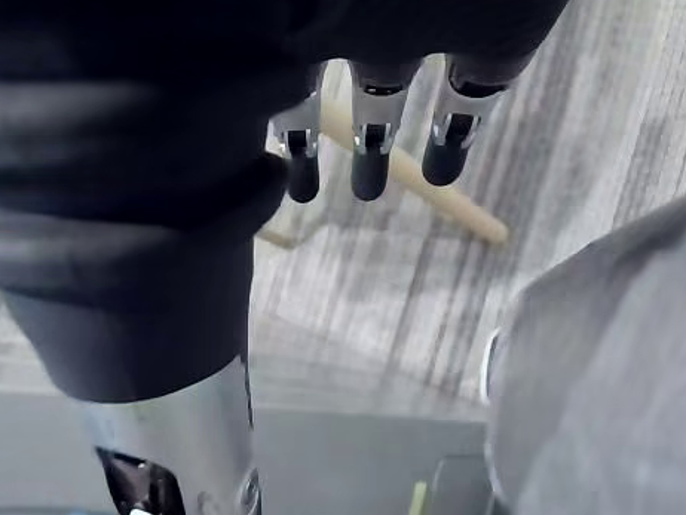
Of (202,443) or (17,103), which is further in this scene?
(202,443)

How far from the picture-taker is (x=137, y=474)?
0.245 ft

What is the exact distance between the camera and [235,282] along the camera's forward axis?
0.070 meters

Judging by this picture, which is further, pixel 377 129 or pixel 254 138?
pixel 377 129

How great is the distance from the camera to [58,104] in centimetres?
4.7

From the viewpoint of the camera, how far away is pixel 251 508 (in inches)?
3.69

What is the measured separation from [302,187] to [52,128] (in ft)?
0.480

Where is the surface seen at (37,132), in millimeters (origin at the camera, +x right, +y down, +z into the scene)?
(-33, -13, 48)

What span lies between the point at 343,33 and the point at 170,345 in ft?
0.179

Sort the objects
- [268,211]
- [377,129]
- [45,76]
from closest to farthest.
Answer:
1. [45,76]
2. [268,211]
3. [377,129]

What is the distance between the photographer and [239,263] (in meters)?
0.069

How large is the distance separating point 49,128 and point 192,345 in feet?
0.113

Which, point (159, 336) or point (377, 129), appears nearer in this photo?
point (159, 336)

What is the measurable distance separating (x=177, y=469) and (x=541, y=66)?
2.004 feet

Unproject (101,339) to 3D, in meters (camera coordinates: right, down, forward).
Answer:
(-0.034, 0.012, 0.061)

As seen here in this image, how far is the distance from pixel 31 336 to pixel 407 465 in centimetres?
34.4

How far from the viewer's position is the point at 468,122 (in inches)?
6.26

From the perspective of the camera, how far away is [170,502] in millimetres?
78

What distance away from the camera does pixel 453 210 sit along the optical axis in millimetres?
522

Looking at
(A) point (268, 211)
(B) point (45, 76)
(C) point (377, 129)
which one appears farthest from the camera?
(C) point (377, 129)

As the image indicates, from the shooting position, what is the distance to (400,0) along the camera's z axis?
70 mm

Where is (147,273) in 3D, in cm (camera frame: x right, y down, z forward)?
(-2.5, 0.2, 5.7)
